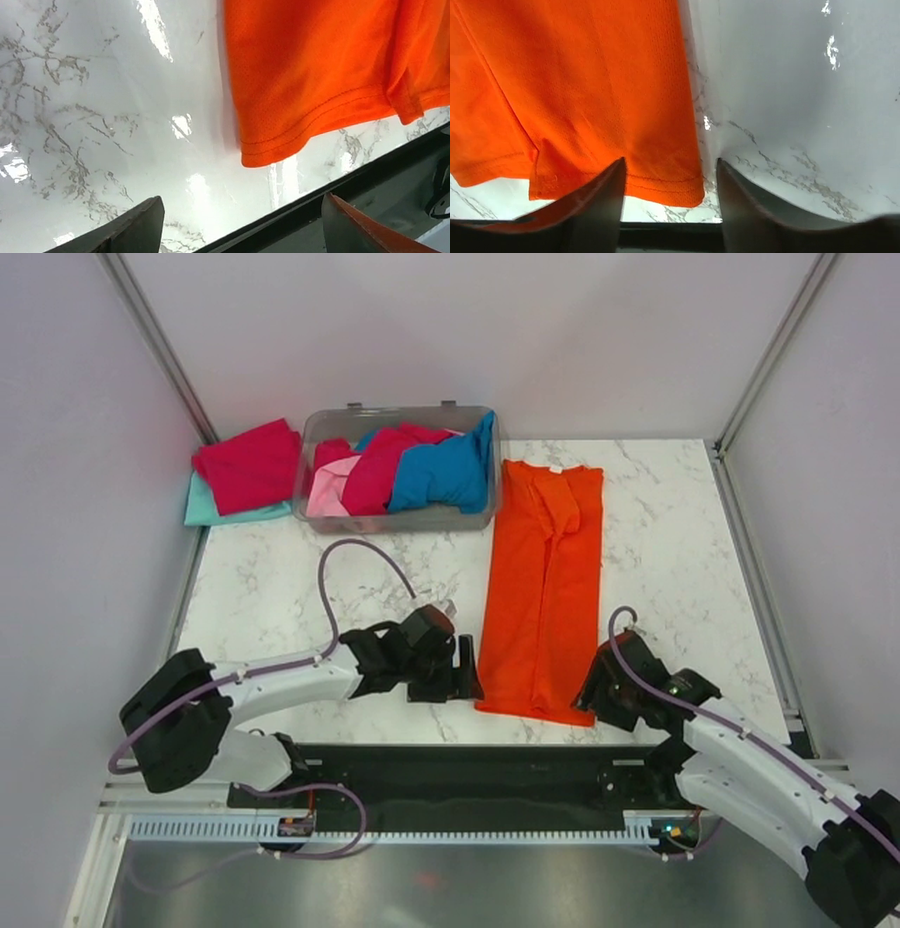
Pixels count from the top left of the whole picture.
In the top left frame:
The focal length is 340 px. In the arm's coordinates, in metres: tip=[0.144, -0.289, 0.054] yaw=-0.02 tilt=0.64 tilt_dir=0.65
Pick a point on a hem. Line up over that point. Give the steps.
Hem: pixel (327, 117)
Where the gripper would land: (199, 163)
Offset right in the image ≈ 0.079 m
Offset up in the image ≈ 0.015 m
Image right, in the arm's axes = (cos(yaw), sin(yaw)) = (cos(-0.02), sin(-0.02)) = (1.000, -0.020)
Image up, in the arm's axes = (-sin(yaw), cos(yaw)) = (0.020, 1.000)
Move = offset right × image right + offset up × image up = 0.079 × (1.000, -0.020) + 0.015 × (0.020, 1.000) = (0.079, 0.013) m
Target = tip + move = (0.144, -0.289) + (0.079, 0.013) = (0.223, -0.276) m
Distance to move = √(0.079² + 0.013²) = 0.080 m
Lined up before the move (within 0.02 m)? 0.080 ≥ 0.02, so no
